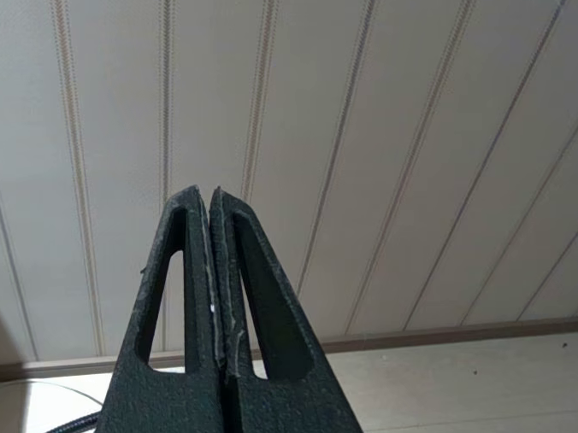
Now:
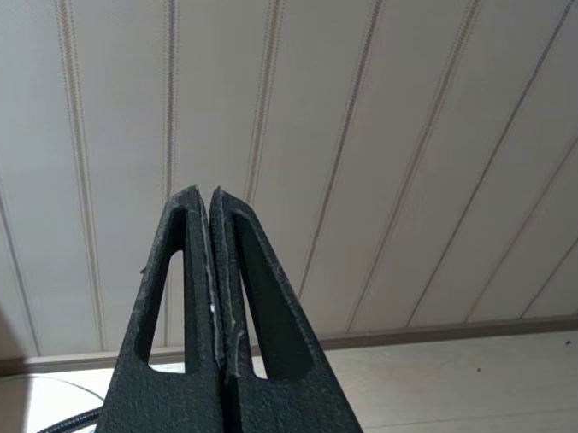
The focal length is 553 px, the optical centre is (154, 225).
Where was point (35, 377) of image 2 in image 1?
[33, 382]
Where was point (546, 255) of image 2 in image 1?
[541, 257]
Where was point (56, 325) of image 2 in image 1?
[54, 330]
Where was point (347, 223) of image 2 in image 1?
[343, 226]
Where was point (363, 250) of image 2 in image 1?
[359, 253]
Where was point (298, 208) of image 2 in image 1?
[294, 212]
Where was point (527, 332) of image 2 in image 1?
[523, 334]
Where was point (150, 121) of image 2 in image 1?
[146, 126]
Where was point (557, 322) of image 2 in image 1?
[554, 324]
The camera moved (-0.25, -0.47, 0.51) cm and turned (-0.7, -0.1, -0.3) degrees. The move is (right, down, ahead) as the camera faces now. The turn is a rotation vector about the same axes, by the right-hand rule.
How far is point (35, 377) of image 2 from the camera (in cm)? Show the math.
In image 1: (33, 382)
Lens distortion: small
With the camera's turn undone = (33, 382) rotated by (0.7, 0.1, 0.3) degrees = (34, 374)
Shift in y = 374 - 377 = -3 px, too small to triangulate
Depth by eye ~ 104.5 cm
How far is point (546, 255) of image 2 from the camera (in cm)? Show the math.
In image 1: (541, 257)
Lens distortion: small
With the camera's turn undone = (541, 257) rotated by (0.7, 0.1, 0.3) degrees = (542, 252)
Shift in x = 542 - 546 = -4 px, too small to triangulate
Depth by eye ~ 87.4 cm
